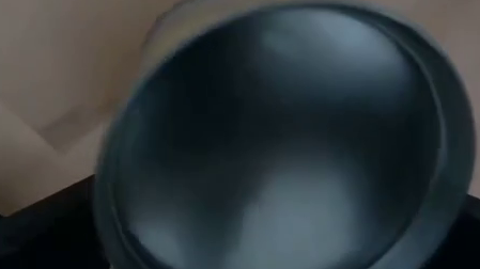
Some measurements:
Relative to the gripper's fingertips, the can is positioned 0.003 meters to the right, 0.025 meters up and 0.030 meters back.
